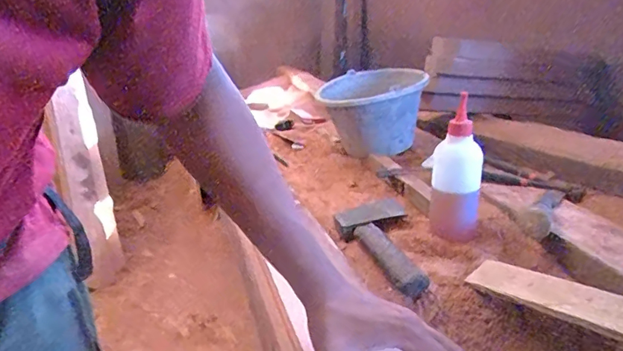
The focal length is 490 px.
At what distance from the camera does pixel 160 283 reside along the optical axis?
215.7 cm

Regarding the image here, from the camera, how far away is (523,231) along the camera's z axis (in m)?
0.748

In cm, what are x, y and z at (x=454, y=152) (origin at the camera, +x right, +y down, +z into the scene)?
(22.3, -3.5, 75.6)

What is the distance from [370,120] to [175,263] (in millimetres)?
1413

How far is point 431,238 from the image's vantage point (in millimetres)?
765

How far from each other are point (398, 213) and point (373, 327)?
484 mm

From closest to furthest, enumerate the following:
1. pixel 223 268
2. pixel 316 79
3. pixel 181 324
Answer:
pixel 181 324 → pixel 223 268 → pixel 316 79

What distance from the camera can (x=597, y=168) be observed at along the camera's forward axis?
88.5 cm

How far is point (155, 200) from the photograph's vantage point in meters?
2.473

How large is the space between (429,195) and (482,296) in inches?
10.05

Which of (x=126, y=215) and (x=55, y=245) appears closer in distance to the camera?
(x=55, y=245)

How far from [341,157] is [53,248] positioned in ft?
2.610

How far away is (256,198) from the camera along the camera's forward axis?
1.428 ft

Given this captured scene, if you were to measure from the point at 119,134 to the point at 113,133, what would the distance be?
116mm

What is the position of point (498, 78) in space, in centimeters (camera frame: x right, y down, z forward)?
(45.4, -23.5, 117.6)

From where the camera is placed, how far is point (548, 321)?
0.558 metres

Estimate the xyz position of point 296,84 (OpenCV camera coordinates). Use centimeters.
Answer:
(-8.9, -54.9, 293.5)

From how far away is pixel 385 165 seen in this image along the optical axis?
1.048 meters

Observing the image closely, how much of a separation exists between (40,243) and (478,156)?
58.3 centimetres

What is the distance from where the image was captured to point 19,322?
419 mm

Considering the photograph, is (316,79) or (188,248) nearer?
(188,248)

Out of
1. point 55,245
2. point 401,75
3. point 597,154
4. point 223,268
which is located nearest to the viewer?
point 55,245

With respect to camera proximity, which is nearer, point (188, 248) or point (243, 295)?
point (243, 295)
